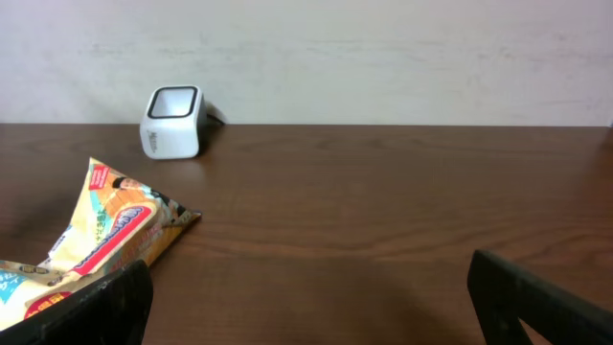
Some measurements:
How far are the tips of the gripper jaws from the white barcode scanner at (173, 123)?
About 43.2 centimetres
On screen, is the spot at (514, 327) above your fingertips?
No
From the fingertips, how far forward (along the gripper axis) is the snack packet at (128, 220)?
About 17.0 centimetres
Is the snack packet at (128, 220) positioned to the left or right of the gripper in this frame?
Left
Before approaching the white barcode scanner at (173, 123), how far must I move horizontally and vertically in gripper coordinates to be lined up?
Left by 19.8 centimetres, then down by 5.6 centimetres
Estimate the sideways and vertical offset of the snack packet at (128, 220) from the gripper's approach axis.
Left by 16.4 centimetres, then down by 9.0 centimetres
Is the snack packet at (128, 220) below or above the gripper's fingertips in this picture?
Above
